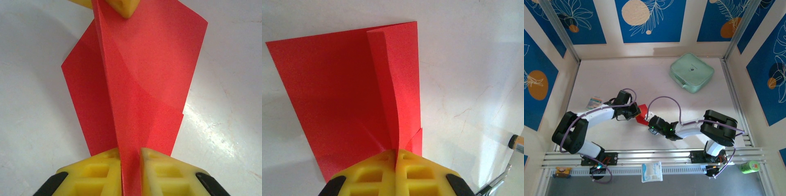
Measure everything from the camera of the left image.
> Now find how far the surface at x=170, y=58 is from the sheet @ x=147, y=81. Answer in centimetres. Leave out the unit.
3.0
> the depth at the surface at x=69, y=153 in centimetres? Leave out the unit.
10.3
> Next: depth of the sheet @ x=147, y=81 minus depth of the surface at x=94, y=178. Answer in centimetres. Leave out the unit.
6.2
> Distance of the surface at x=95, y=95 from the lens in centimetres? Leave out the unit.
11.4
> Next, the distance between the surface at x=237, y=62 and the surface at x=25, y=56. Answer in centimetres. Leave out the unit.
17.8
